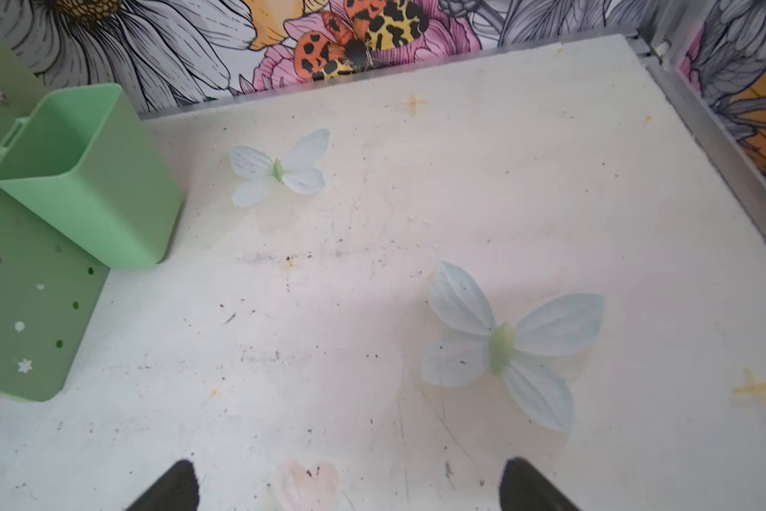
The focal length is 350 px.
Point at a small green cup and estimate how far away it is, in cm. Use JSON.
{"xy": [69, 175], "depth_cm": 20.9}
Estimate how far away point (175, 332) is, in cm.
26.6
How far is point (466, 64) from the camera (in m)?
0.359
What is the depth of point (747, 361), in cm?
19.0
